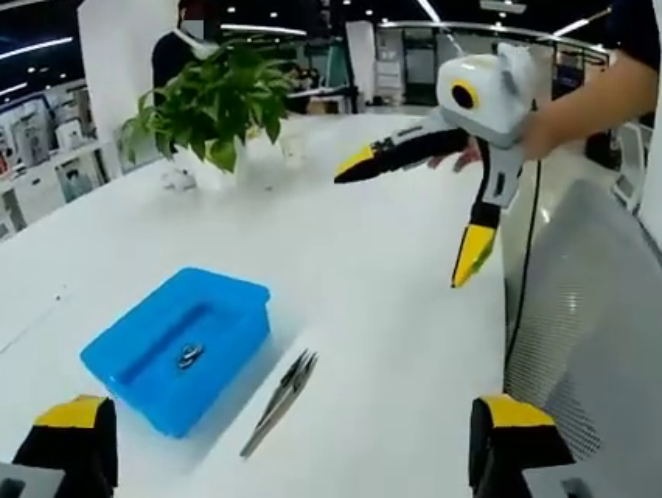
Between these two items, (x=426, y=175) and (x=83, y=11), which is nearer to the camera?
(x=426, y=175)

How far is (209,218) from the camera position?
0.603m

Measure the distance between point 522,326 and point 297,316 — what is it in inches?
10.45

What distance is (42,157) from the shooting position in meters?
2.210

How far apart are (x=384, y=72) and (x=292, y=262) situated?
6.322 metres

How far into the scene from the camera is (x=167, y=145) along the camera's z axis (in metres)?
0.657

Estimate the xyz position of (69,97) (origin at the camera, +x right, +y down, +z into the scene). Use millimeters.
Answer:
(-3235, -1982, 2825)

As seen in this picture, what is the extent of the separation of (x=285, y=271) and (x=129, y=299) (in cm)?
22.2

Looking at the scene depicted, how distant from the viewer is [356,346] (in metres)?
0.313

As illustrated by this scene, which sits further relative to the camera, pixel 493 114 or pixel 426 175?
pixel 426 175

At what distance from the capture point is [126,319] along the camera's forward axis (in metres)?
0.277

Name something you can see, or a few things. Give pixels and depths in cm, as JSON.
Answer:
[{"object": "container", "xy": [177, 344], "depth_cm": 31.2}, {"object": "tweezers", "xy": [280, 402], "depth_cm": 25.7}]

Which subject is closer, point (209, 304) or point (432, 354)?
point (432, 354)

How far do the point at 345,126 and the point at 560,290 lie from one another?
4.102 ft

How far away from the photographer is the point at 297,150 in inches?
32.56

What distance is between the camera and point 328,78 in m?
1.645

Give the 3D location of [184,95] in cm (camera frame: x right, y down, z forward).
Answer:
(-29.8, -32.5, 58.3)

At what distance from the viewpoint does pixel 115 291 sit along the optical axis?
0.399 meters
